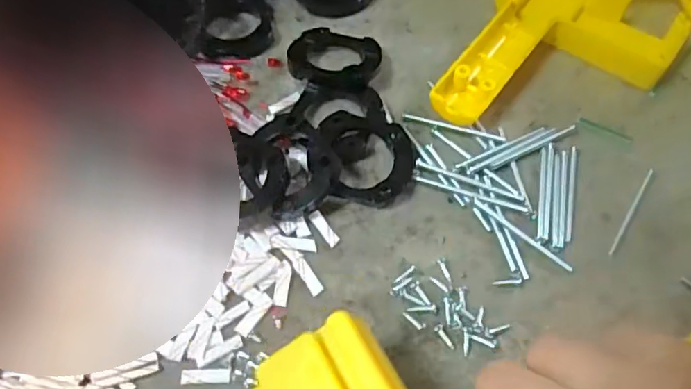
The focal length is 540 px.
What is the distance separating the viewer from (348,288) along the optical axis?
28.1 centimetres

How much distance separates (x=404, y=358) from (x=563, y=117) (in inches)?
7.05

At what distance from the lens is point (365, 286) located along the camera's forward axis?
28.2cm

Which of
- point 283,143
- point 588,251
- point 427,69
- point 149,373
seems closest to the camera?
point 149,373

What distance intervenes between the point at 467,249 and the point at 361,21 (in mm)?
181

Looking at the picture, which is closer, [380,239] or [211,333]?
[211,333]

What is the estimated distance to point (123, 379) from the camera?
0.836 feet

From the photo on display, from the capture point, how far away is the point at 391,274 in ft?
0.93

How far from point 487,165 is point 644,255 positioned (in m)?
0.09

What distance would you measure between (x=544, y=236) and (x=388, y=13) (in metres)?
0.19

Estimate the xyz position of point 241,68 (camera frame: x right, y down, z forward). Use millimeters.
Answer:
(-67, -81, 351)

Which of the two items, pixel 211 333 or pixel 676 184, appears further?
pixel 676 184

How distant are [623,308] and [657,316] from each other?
1.6 cm

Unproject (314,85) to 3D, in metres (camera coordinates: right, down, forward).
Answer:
(-0.019, -0.068, 0.339)

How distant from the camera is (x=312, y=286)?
27.8 cm

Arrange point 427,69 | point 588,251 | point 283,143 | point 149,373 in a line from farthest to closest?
point 427,69, point 283,143, point 588,251, point 149,373

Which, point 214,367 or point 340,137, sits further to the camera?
point 340,137

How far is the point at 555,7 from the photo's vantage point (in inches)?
14.86

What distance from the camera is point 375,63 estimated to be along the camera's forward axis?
340 mm

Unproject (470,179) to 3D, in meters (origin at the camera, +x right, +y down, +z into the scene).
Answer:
(0.071, -0.008, 0.308)

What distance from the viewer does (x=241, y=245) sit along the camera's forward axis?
28.5 centimetres

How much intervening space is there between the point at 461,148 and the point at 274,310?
5.59 inches

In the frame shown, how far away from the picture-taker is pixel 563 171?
1.030ft
